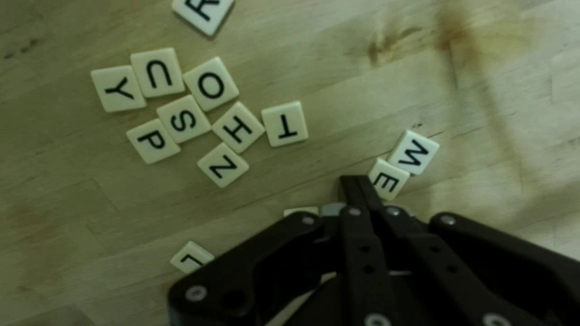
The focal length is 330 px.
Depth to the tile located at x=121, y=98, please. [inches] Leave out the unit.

5.8

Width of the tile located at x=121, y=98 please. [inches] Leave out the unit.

0.7

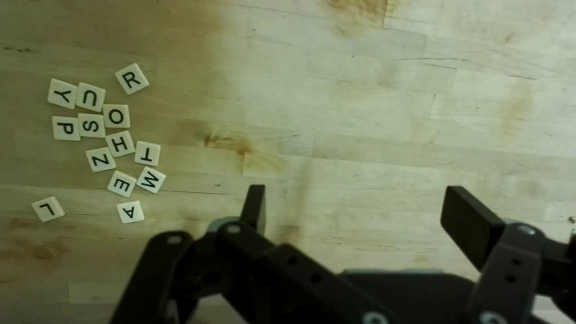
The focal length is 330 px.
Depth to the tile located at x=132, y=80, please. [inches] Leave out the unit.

10.1

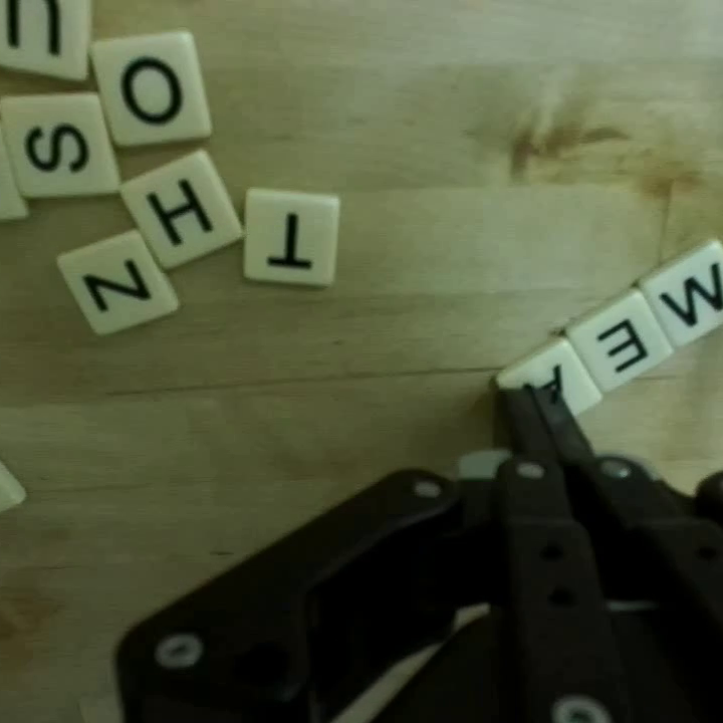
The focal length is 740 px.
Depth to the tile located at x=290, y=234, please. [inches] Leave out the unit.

5.9

